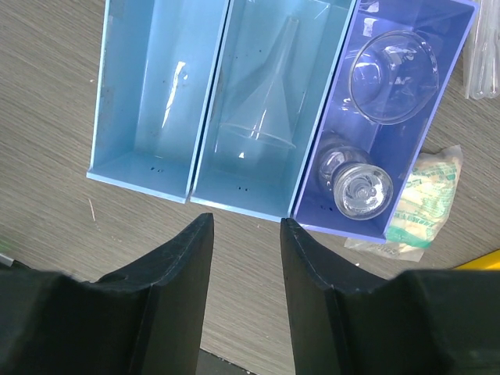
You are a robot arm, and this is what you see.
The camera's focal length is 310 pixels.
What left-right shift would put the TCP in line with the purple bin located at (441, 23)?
Right 13.2 centimeters

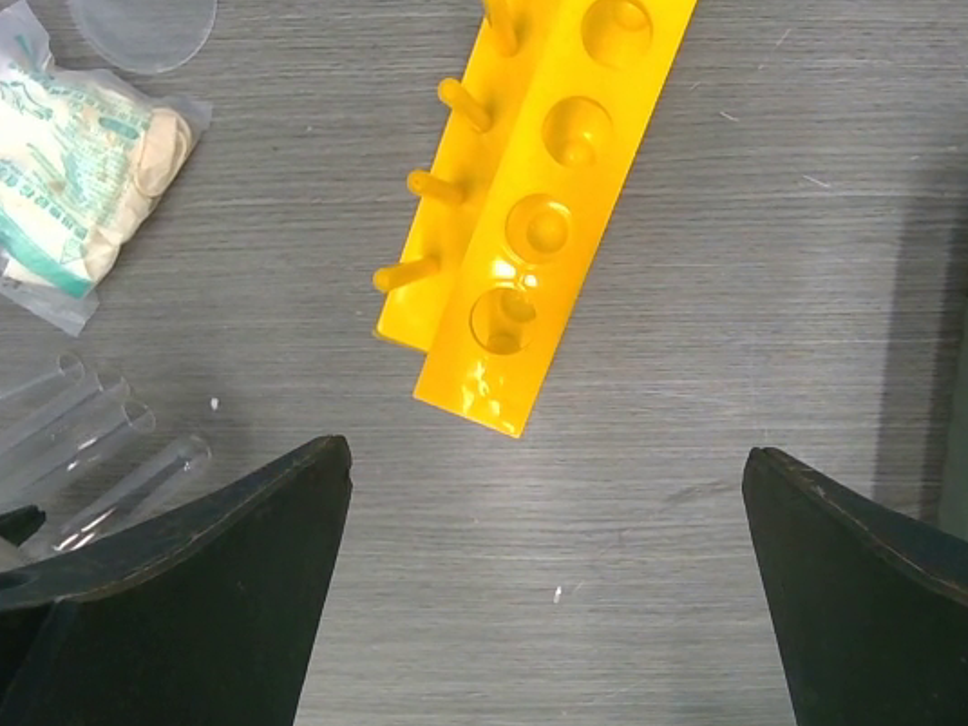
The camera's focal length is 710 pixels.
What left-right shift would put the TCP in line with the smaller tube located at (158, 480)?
Left 18.9 centimeters

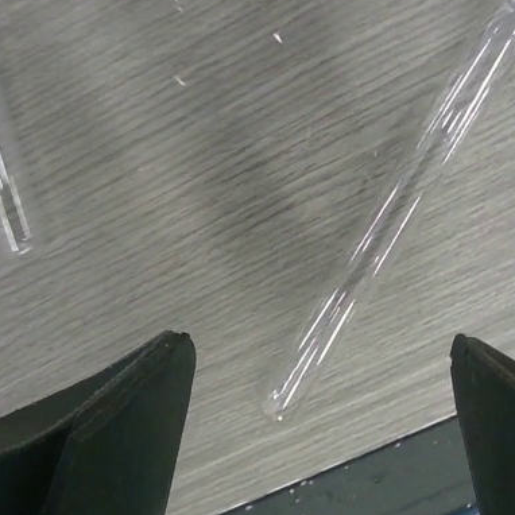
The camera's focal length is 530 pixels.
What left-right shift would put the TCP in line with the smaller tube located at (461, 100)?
Right 4.9 centimeters

